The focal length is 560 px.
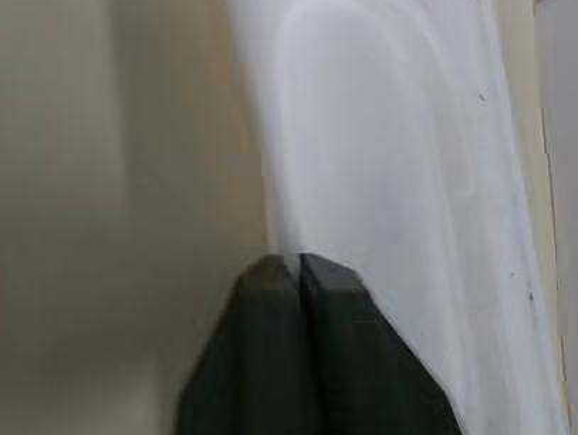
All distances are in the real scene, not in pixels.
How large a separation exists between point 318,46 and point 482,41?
2.75 inches

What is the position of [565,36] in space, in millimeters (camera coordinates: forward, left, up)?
(196, -93, 61)

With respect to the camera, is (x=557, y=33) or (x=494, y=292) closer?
(x=494, y=292)

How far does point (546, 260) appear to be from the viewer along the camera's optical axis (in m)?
0.177

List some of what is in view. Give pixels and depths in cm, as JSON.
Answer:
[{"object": "insert", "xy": [381, 137], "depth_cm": 13.4}]

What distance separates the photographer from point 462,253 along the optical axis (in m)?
0.145

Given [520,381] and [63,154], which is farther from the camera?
[520,381]

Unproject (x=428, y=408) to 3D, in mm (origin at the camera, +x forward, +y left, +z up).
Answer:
(65, -16, -22)

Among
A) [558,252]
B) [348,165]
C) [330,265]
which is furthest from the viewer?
[558,252]

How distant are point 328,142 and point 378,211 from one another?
2.0 centimetres

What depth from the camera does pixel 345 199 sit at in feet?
0.403

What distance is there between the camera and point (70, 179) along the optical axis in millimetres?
100

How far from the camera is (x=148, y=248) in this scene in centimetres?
10.6

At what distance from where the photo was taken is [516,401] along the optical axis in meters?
0.147

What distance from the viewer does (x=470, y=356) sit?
0.456ft

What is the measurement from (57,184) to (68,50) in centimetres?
2.7

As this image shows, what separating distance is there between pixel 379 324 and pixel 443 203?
7.8cm

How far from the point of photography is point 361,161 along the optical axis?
12.8cm
